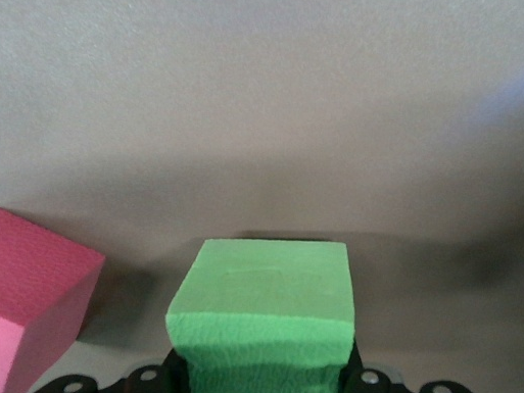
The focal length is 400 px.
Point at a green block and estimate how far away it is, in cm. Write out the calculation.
Pixel: (260, 317)
Endpoints: (172, 342), (352, 342)
Apparent size = 352 - 172 = 180 px
True size ~ 5.8 cm
Depth = focal length * true size / apparent size = 400 * 5.8 / 180 = 12.9 cm
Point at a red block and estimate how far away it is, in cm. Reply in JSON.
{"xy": [31, 278], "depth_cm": 16.1}
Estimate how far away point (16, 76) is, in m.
0.169
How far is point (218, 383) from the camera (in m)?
0.131
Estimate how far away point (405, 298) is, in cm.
19.5
